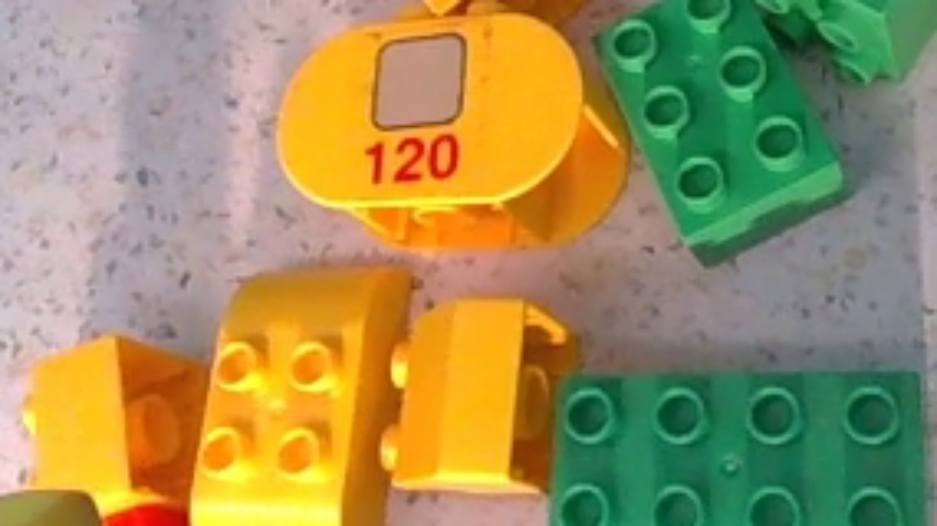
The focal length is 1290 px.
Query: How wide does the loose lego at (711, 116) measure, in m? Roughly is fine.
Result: 0.03 m
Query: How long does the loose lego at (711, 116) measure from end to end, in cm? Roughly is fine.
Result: 5 cm
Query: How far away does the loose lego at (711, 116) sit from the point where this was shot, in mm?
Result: 242 mm
